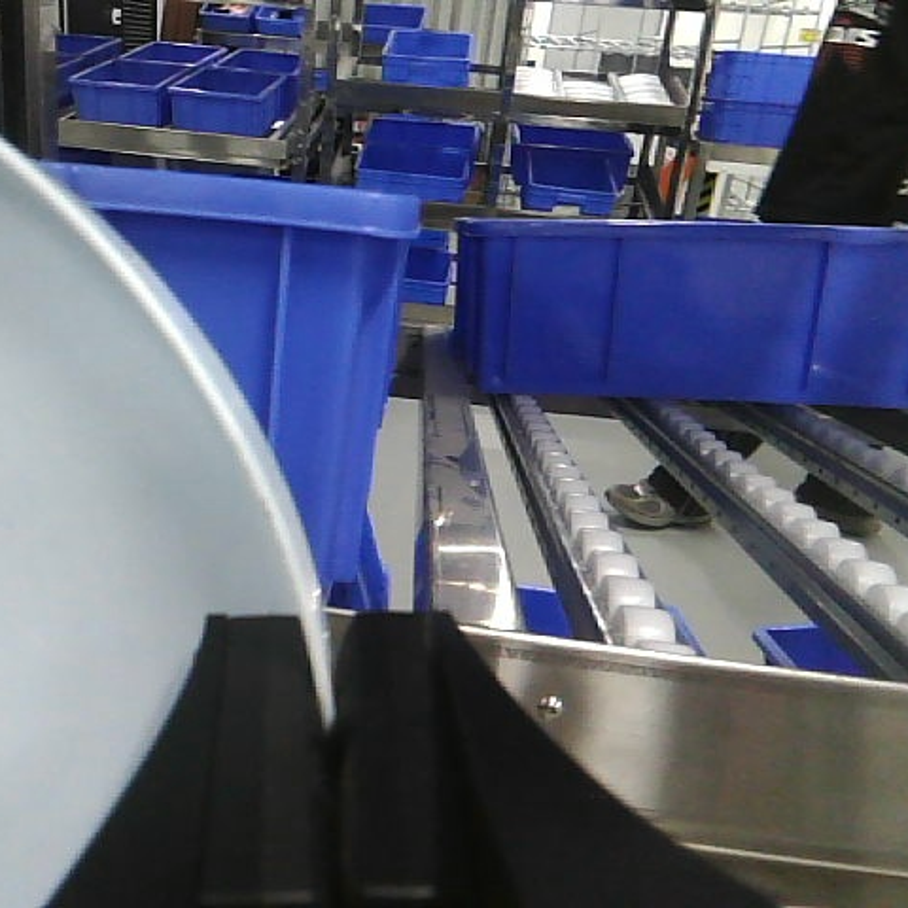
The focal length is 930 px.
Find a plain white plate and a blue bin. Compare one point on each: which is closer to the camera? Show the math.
Plain white plate: pixel (0, 481), depth ≈ 15.9 cm
Blue bin: pixel (782, 313), depth ≈ 90.6 cm
Compare the depths: 15.9 < 90.6
Answer: plain white plate
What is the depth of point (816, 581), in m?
0.544
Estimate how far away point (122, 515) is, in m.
0.150
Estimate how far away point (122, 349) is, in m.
0.137
